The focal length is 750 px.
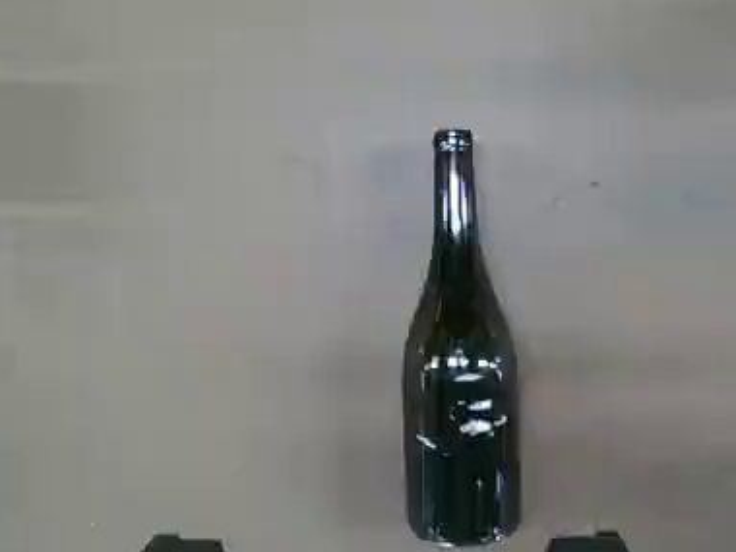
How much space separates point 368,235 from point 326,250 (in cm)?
3.6

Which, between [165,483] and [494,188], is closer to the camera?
[494,188]

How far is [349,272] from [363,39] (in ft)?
0.579

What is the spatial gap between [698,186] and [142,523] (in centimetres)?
52.2

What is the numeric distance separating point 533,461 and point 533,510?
1.60 inches

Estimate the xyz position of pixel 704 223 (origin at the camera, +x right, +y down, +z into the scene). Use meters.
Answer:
(0.257, -0.040, 0.553)

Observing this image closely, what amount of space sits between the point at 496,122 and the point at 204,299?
0.876ft

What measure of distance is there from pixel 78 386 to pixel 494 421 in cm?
34.4

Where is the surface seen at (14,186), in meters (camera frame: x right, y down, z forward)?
(-0.278, -0.070, 0.623)

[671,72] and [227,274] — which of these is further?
[227,274]

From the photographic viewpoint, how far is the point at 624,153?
1.829ft

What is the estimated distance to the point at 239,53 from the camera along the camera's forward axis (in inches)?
23.26

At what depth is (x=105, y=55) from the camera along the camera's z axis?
60.5cm

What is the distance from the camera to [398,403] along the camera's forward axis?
59.4cm

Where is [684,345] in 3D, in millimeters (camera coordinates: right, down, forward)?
(247, 54, 562)

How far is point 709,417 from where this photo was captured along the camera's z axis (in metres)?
0.562

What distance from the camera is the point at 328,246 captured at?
59.3cm

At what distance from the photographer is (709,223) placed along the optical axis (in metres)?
0.552

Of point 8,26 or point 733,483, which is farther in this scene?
point 8,26

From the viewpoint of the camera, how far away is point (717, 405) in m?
0.561

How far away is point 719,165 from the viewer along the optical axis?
1.799 ft
